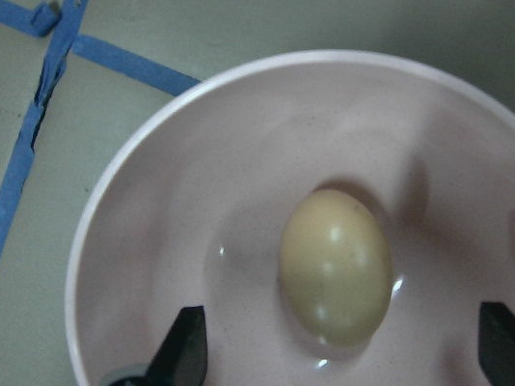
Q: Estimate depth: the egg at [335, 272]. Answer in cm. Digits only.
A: 15.5
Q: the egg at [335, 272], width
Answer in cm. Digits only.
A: 4.0
